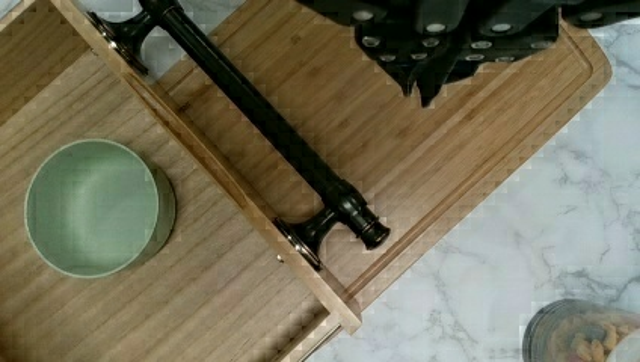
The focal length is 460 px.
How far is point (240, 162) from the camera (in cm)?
44.0
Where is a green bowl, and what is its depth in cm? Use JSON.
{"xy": [91, 207], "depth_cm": 42.0}
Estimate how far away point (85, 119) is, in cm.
43.5
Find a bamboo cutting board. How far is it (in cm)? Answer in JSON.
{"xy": [453, 151], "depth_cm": 43.6}
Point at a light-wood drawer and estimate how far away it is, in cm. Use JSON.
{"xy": [187, 287], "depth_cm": 41.6}
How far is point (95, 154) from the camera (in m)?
0.401
